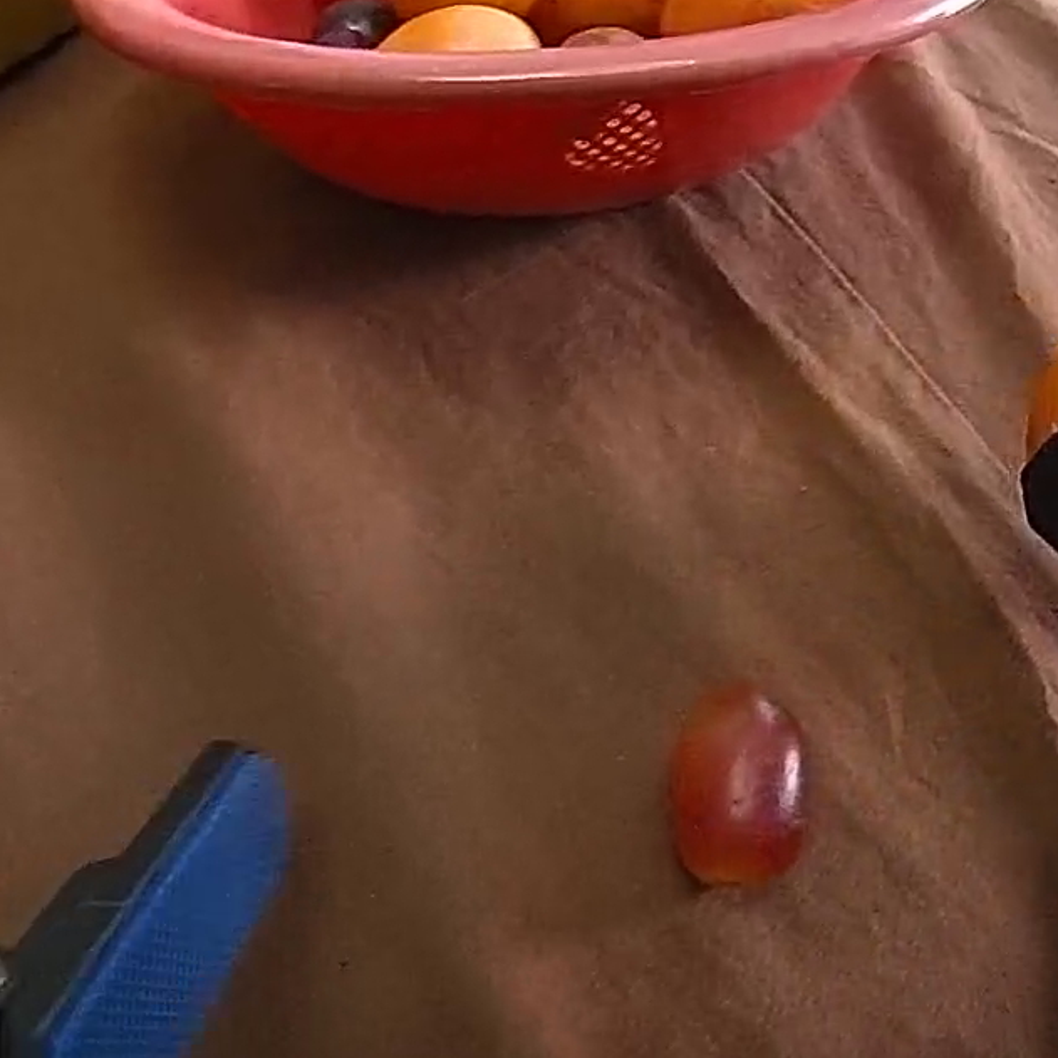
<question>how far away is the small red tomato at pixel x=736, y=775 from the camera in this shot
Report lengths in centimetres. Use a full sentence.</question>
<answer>The z-distance from the camera to the small red tomato at pixel x=736, y=775 is 12.3 cm.</answer>
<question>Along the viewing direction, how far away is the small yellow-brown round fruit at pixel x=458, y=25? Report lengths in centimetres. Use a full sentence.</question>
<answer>The small yellow-brown round fruit at pixel x=458, y=25 has a depth from the camera of 17.4 cm.</answer>
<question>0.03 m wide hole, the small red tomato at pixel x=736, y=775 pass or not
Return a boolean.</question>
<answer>True</answer>
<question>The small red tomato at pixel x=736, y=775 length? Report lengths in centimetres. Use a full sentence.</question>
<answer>The estimated length of the small red tomato at pixel x=736, y=775 is 2.6 cm.</answer>
